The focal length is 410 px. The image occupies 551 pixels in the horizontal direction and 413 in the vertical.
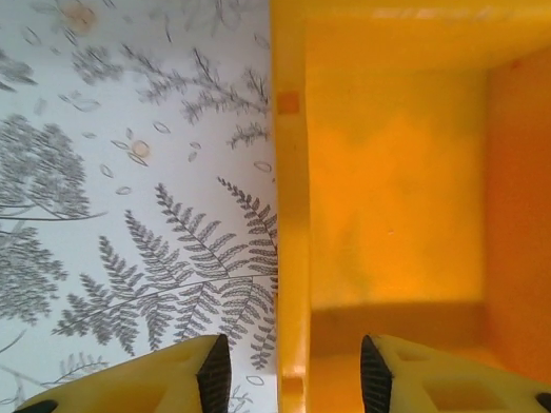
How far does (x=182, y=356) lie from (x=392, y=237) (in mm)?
147

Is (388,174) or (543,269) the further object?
(388,174)

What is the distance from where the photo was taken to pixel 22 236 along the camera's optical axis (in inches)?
7.88

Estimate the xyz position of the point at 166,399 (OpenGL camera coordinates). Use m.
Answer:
(-0.017, -0.030, -0.065)

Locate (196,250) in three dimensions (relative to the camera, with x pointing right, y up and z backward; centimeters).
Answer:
(-3.9, -2.2, -20.4)

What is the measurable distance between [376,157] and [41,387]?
20.3 cm

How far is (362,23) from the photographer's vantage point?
13.6 cm

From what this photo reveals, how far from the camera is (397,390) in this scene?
0.214 feet

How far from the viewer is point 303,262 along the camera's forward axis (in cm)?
12.7

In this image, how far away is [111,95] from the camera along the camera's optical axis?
195mm

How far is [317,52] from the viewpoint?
0.546ft

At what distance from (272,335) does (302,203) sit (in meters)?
0.11

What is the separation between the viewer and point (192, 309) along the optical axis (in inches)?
8.15

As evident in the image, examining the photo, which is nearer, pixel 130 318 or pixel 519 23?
pixel 519 23

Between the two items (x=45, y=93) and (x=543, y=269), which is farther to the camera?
(x=45, y=93)

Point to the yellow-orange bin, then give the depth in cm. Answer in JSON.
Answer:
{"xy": [400, 193], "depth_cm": 20.3}

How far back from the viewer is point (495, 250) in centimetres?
20.3

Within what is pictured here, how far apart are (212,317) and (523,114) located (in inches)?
6.86
